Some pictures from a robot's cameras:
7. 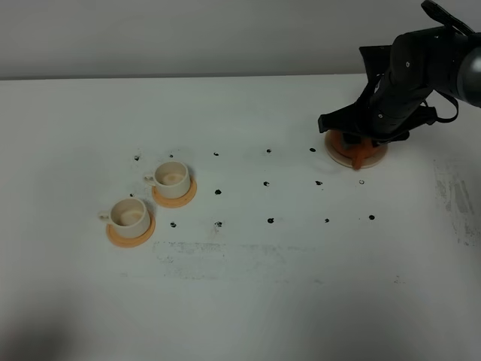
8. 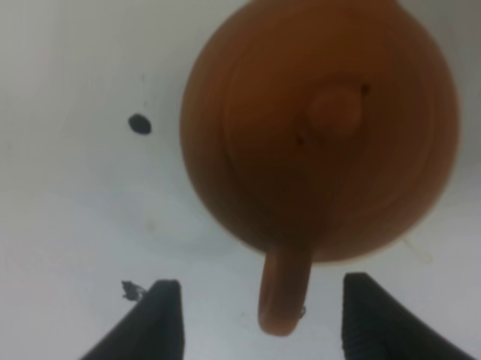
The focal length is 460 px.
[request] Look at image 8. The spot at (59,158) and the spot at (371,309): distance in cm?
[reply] 15.8cm.
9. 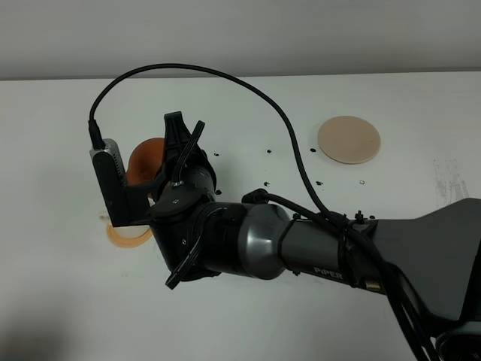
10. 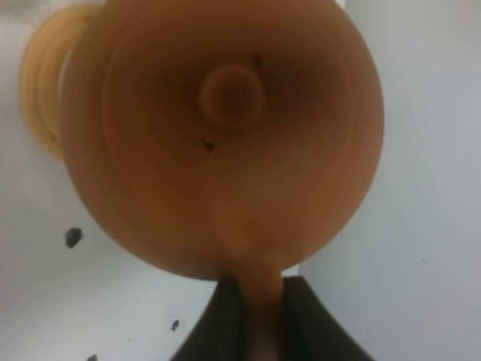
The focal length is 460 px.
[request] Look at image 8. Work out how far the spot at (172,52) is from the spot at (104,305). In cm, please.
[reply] 11.7cm.
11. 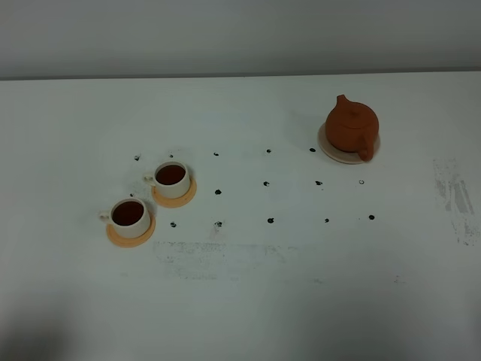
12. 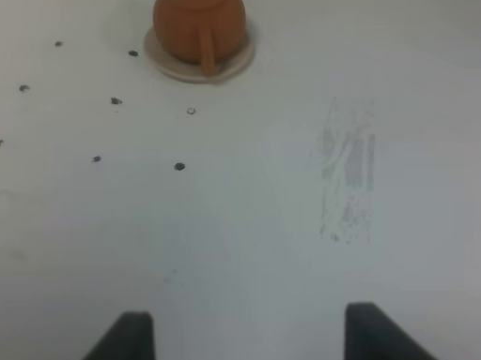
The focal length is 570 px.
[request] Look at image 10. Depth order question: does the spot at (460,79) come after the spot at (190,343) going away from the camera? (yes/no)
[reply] Yes.
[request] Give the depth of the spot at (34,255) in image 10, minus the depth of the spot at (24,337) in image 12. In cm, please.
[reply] 11.1cm.
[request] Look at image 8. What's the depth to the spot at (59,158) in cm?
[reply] 20.5cm.
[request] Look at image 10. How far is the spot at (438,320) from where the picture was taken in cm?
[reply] 44.8cm.
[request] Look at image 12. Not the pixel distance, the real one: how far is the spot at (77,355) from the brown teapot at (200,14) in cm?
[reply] 30.3cm.
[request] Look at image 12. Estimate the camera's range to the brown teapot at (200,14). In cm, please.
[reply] 50.8cm.
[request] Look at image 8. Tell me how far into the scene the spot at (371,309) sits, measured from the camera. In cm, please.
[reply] 9.5cm.
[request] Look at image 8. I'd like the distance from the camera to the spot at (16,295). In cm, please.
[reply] 20.9cm.
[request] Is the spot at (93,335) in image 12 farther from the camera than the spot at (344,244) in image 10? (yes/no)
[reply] No.
